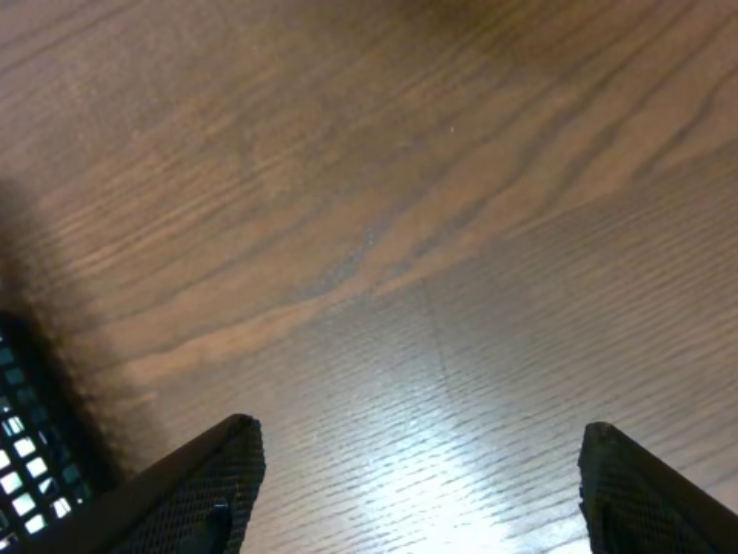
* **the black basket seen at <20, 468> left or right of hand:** left
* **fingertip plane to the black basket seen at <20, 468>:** 11 cm
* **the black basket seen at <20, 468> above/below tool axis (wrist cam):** down 12 cm
